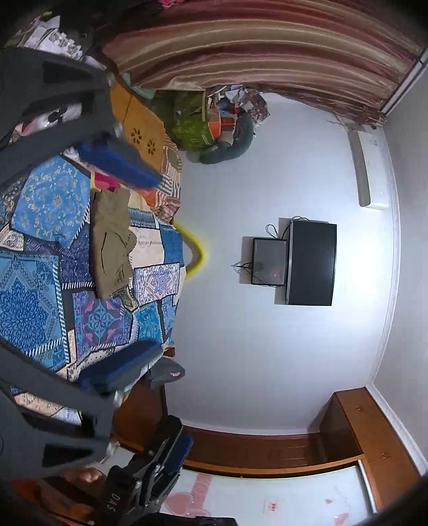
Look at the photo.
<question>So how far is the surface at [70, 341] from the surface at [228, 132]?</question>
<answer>1.82 m</answer>
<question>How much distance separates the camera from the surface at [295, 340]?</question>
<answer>1.72 m</answer>
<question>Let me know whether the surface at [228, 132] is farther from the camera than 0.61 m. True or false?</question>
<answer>true</answer>
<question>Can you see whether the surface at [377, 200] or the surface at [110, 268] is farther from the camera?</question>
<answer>the surface at [377, 200]</answer>
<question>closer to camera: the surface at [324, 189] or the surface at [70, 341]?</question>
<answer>the surface at [70, 341]</answer>
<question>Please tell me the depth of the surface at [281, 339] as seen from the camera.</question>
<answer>1.75 m</answer>
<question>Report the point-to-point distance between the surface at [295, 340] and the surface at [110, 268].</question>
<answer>1.74 m</answer>
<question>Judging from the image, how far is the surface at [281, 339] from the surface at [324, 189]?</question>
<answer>1.47 m</answer>
